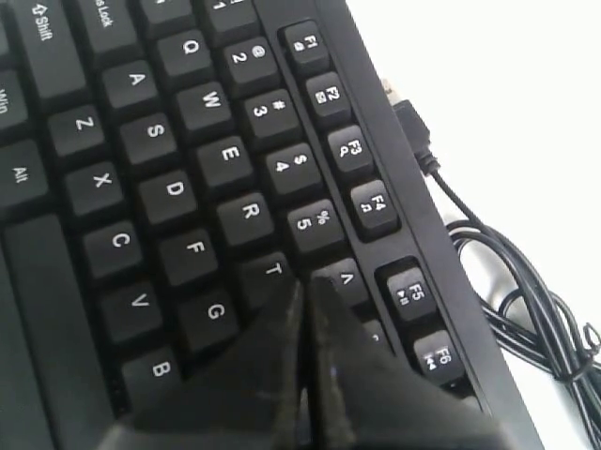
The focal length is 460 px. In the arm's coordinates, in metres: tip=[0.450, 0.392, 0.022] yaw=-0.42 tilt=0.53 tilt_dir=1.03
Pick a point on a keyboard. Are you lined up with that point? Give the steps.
Keyboard: pixel (205, 154)
Where the gripper would land: (300, 331)
Error right in the image: about -0.030 m
Error up in the image: about 0.052 m
Image right, in the arm's axes = (cos(yaw), sin(yaw)) = (cos(-0.42), sin(-0.42)) = (0.913, -0.408)
Image up, in the arm's axes = (-sin(yaw), cos(yaw)) = (0.408, 0.913)
Move = error right * image right + error up * image up = -0.030 * (0.913, -0.408) + 0.052 * (0.408, 0.913) = (-0.006, 0.060) m
Goal = tip + move = (0.450, 0.392) + (-0.006, 0.060) = (0.444, 0.452) m
Distance to move = sqrt((-0.006)^2 + 0.060^2) = 0.060 m
Lined up (within 0.02 m)? 0.060 >= 0.02, so no
